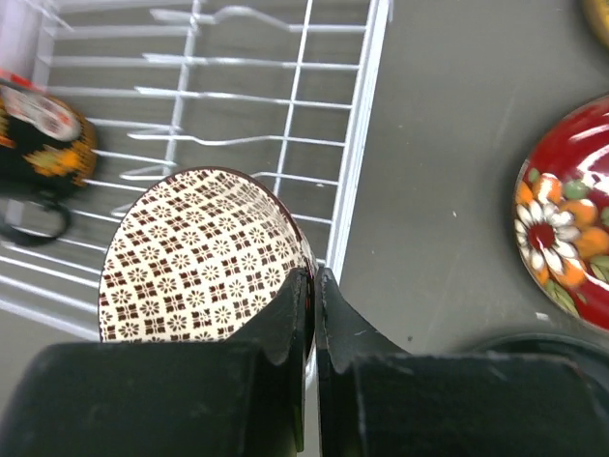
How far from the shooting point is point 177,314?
0.643 feet

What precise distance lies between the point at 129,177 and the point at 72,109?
84mm

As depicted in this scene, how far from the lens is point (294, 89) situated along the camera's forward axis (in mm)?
323

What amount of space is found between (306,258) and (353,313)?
5.2 cm

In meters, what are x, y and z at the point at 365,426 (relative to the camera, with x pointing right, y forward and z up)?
(0.005, 0.030, -0.016)

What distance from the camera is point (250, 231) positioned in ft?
0.614

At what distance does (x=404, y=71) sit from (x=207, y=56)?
7.26 inches

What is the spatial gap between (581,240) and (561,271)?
0.081 feet

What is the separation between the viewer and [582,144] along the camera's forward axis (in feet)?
0.793

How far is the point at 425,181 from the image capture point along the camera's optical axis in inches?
11.18

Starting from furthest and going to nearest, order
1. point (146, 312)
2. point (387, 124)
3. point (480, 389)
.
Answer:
point (387, 124)
point (146, 312)
point (480, 389)

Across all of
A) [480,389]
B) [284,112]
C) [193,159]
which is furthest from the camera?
[193,159]

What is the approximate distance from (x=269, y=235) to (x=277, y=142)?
16.1cm

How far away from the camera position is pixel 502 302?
0.852 feet

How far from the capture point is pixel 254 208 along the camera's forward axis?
0.179 metres

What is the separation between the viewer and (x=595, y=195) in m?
0.242

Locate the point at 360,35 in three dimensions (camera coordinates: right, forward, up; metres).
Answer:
(0.046, 0.311, 0.160)

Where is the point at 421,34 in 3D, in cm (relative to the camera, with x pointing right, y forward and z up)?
(9.3, 29.4, 15.3)

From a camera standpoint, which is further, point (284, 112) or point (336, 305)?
point (284, 112)

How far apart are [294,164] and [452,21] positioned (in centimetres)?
16.5

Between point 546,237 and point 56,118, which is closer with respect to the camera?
point 546,237

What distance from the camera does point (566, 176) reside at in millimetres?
247
